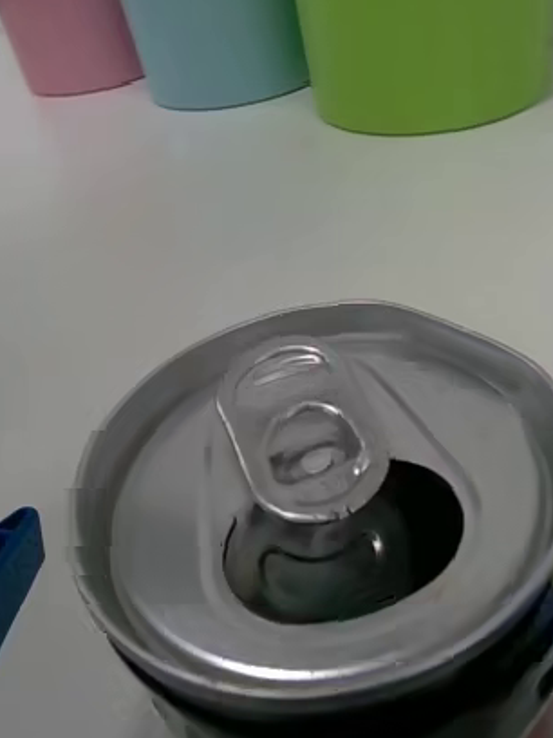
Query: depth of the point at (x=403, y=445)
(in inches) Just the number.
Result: 3.0
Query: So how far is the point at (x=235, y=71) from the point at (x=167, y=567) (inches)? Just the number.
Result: 18.1
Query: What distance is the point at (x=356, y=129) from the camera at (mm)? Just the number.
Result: 407
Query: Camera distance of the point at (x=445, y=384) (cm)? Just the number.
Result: 8.0
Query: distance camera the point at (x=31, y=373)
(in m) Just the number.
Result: 0.278
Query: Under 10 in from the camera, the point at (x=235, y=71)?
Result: Nope.
